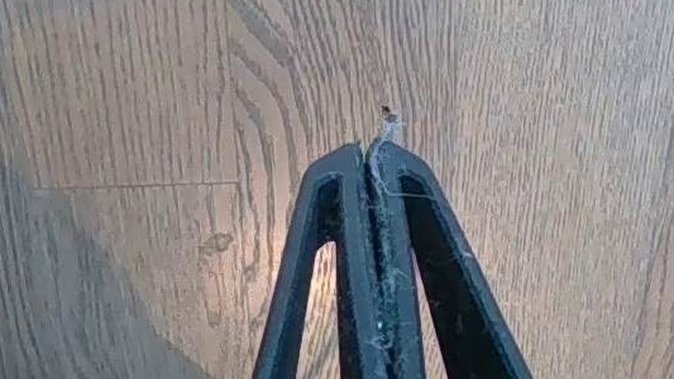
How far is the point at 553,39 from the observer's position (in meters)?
0.440

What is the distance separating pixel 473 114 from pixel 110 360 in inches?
10.91

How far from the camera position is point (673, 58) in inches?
17.53

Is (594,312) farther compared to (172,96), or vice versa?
(594,312)

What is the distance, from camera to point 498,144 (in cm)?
46.3

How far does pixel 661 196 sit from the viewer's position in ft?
1.563

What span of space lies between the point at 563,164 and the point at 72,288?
0.304m

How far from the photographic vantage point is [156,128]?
0.458m

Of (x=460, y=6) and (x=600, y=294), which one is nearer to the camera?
(x=460, y=6)

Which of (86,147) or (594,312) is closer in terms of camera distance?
(86,147)

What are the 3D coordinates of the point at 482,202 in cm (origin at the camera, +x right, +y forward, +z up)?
(8.3, 47.7, -0.8)

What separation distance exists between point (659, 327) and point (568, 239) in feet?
0.288

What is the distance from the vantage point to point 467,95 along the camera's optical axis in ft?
1.481

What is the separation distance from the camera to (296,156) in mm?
465

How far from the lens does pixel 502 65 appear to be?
0.446 metres

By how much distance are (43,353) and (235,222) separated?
159 mm

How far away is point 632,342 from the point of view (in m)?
0.514

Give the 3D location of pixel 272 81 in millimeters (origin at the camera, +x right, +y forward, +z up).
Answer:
(-36, 448, 59)

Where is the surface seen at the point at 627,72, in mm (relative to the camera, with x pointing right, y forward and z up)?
(156, 448, 63)

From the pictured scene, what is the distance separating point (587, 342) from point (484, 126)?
6.32 inches

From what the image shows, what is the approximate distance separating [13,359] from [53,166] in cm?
14.2
